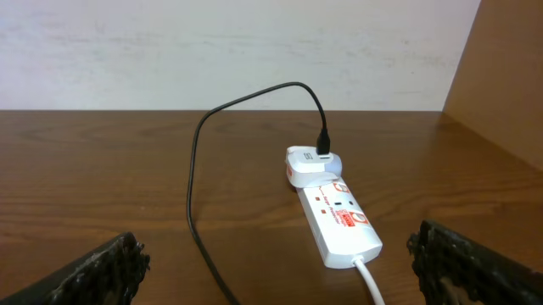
> Tapping the thin black charger at pixel (191, 169) on its left side as the camera sees it: will that move the thin black charger at pixel (191, 169) away from the white plastic socket at pixel (340, 222)?
No
> If you widened the canvas to add room next to the thin black charger at pixel (191, 169) on the side away from the white plastic socket at pixel (340, 222), which edge would you extend, left or right?
Left
